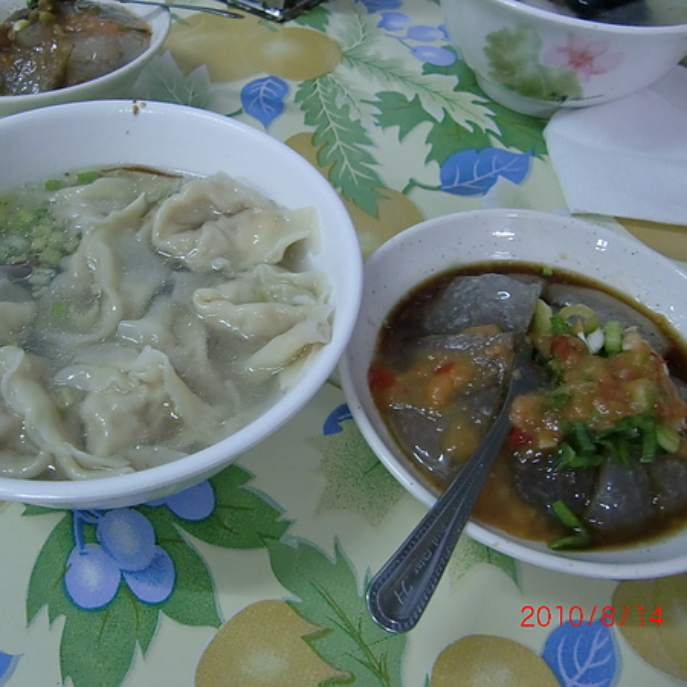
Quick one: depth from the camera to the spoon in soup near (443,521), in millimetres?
284 mm
